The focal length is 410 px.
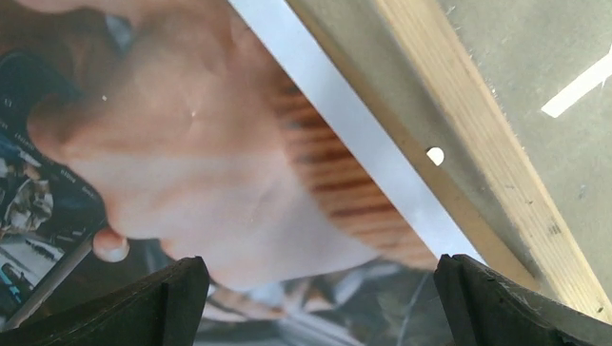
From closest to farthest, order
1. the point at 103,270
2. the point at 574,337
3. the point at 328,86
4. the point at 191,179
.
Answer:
the point at 574,337, the point at 328,86, the point at 191,179, the point at 103,270

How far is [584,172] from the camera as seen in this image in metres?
0.16

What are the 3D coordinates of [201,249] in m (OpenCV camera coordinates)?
(-0.047, 0.035, 0.190)

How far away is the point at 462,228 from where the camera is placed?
6.79 inches

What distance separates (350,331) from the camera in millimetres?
197

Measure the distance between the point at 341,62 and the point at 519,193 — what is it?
8.6 cm

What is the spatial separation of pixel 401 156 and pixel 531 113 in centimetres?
5.5

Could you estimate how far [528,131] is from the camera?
0.16 m

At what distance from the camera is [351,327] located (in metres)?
0.20

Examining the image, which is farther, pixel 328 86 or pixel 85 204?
pixel 85 204

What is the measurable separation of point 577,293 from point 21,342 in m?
0.20

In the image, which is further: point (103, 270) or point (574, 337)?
point (103, 270)

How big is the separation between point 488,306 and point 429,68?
3.16 inches

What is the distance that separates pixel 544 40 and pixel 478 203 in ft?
0.23

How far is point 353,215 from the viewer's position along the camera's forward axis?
176 mm

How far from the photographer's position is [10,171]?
187 mm

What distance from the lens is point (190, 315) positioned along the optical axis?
0.14m

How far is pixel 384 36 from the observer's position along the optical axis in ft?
0.50

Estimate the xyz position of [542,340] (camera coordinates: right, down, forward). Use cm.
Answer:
(4.7, 3.3, 7.5)

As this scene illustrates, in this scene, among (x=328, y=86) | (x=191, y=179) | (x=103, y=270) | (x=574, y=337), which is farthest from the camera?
(x=103, y=270)

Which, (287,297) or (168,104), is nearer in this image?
(168,104)

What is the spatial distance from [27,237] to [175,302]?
0.380 ft

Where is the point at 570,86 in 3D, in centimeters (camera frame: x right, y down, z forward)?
(10.4, -3.4, 15.2)
